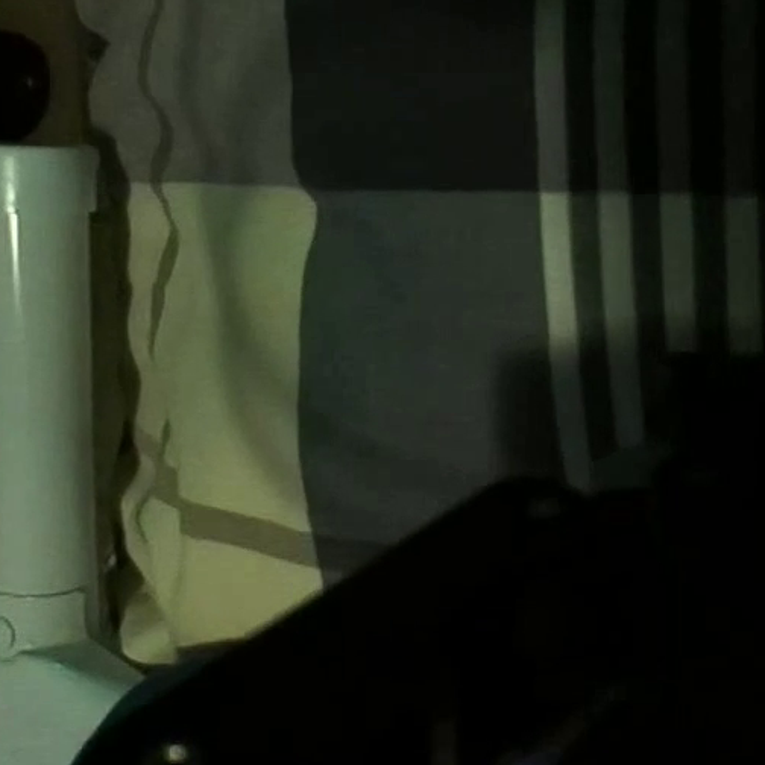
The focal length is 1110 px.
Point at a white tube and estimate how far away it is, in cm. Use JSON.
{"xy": [29, 182], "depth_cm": 28.8}
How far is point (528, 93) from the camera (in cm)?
18.6
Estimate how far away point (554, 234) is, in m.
0.187
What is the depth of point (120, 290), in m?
0.313
